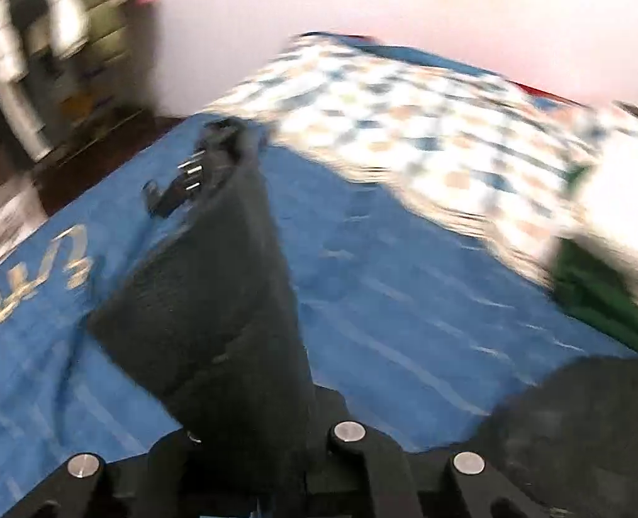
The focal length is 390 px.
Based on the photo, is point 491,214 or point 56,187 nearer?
point 491,214

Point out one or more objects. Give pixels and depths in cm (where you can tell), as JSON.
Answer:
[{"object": "black sleeve", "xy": [218, 306], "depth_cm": 5.0}, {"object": "blue striped bedspread", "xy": [395, 306], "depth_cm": 37.3}, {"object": "jacket", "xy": [601, 430]}]

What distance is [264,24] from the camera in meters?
1.035

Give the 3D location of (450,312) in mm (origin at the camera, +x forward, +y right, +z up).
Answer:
(367, 131, -53)

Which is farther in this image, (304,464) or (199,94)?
(199,94)

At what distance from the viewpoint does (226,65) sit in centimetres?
119.8

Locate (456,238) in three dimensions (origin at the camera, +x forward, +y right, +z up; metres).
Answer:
(0.437, 0.164, 0.024)

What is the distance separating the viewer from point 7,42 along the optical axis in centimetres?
68.6

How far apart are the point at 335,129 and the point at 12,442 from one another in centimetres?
61.3

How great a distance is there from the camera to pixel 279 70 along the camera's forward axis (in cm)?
74.6

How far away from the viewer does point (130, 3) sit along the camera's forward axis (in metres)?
1.114

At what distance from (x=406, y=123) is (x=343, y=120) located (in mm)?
109

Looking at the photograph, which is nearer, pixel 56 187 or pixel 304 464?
pixel 304 464

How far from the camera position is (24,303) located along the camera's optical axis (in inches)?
13.56

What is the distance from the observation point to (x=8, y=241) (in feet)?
3.292

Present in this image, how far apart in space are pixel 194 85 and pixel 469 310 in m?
1.341

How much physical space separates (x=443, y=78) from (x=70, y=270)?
2.678ft

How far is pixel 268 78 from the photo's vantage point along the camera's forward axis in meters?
0.722
